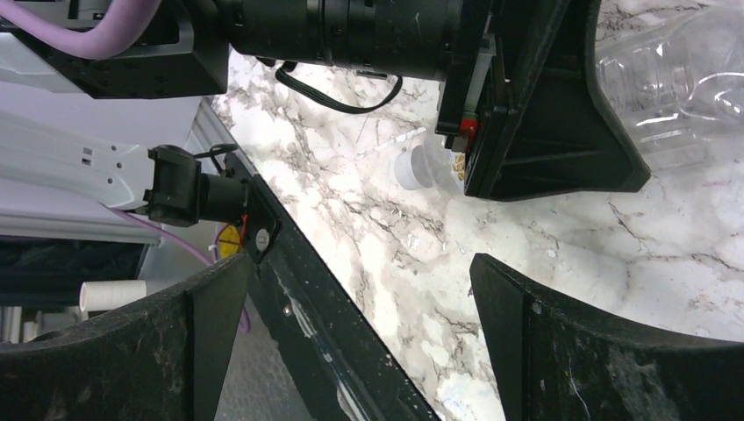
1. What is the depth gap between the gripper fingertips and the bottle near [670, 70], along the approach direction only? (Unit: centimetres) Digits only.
11.5
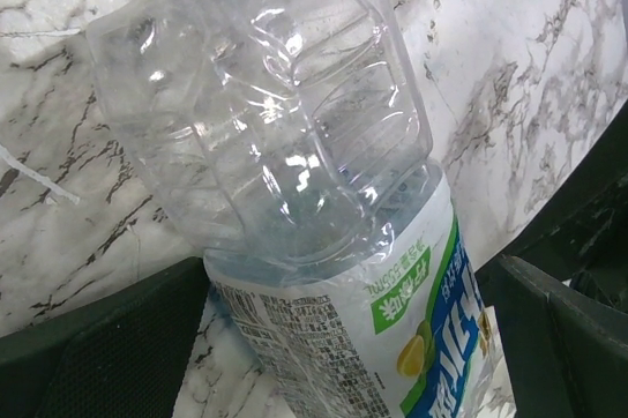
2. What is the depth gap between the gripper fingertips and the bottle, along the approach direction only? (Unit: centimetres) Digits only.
0.7
